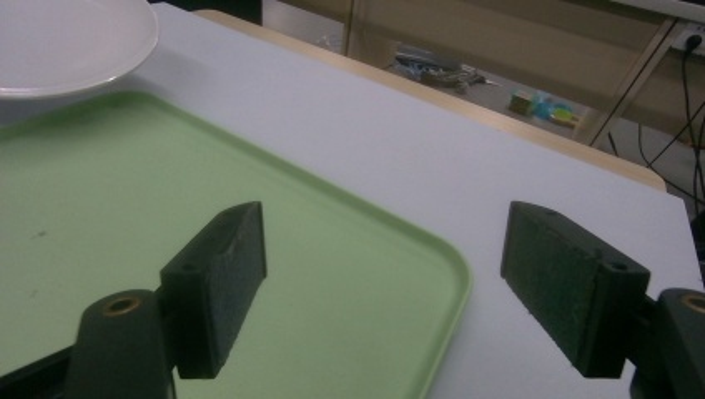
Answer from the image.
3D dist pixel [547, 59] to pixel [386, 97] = 60.9 cm
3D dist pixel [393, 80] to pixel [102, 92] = 41.1 cm
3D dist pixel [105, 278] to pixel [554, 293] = 24.5 cm
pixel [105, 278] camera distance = 22.2 cm
